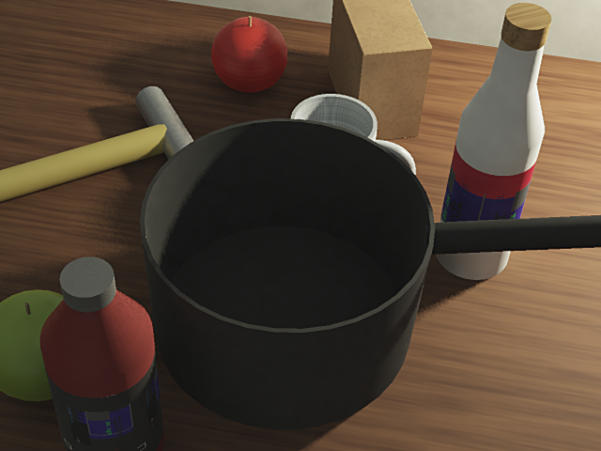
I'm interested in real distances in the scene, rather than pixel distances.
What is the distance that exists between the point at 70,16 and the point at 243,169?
13.79 inches

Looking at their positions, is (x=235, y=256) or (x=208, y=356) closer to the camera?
(x=208, y=356)

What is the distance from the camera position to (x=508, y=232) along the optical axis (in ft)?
2.261

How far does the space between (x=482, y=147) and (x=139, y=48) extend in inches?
16.47

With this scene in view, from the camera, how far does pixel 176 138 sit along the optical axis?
0.881 meters

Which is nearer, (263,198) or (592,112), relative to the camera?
(263,198)

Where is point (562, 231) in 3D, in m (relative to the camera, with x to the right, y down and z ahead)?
(0.173, 0.004, 0.683)

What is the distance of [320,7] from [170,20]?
291 millimetres

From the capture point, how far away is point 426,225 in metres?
0.703

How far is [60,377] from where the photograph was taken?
0.600 meters

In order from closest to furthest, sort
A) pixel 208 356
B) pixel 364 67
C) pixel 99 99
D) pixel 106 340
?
pixel 106 340 → pixel 208 356 → pixel 364 67 → pixel 99 99

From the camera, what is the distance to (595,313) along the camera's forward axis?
2.632 feet

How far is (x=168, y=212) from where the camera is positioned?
75.8 centimetres

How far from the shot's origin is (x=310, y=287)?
80.3 cm

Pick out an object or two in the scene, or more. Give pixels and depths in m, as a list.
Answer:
- bottle (101, 364): 0.593 m
- box (381, 61): 0.862 m

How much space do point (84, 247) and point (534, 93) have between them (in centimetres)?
37.1

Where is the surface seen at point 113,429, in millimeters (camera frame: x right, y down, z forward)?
(-115, 126, 635)

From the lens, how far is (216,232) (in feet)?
2.713
